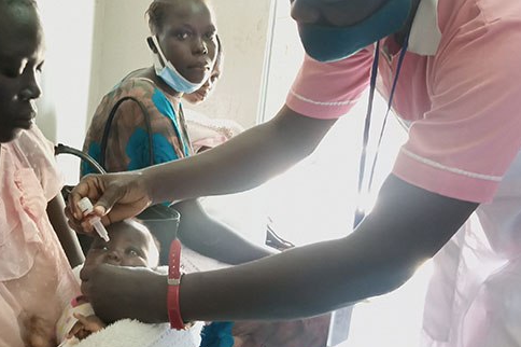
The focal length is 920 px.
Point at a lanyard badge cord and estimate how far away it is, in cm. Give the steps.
Location: (361, 189)
Edges: (335, 346), (406, 42)
Apparent size = √((406 − 335)² + (346 − 42)²) = 312 px
True size ≈ 51.4 cm
Distance = focal length × true size ÷ apparent size = 920 × 51.4 ÷ 312 = 151.6 cm
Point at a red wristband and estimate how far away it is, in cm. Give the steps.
Location: (174, 287)
Edges: (174, 240), (174, 329)
Apparent size = 329 − 240 = 89 px
True size ≈ 11.5 cm
Distance = focal length × true size ÷ apparent size = 920 × 11.5 ÷ 89 = 118.9 cm
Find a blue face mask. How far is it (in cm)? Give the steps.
Location: (354, 33)
Edges: (305, 50), (409, 10)
Apparent size = √((409 − 305)² + (50 − 10)²) = 111 px
True size ≈ 15.3 cm
Distance = focal length × true size ÷ apparent size = 920 × 15.3 ÷ 111 = 126.8 cm
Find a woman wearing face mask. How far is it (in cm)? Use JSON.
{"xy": [167, 114], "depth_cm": 196.3}
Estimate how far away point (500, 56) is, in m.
1.128
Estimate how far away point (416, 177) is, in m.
1.140
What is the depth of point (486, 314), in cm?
137.2
